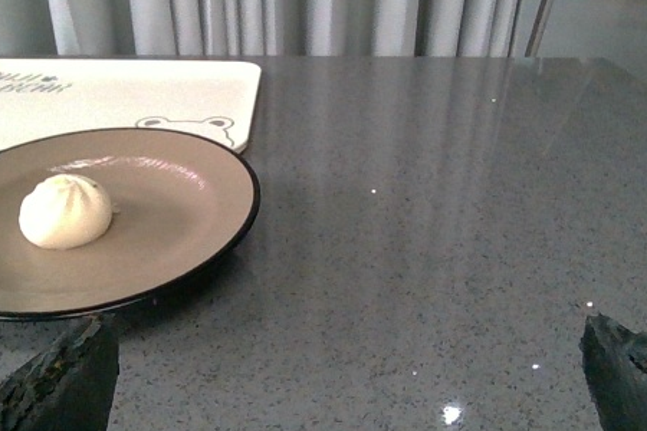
The side-to-side move that centers the gripper on the bun near (x=68, y=211) is 149 mm to the left.
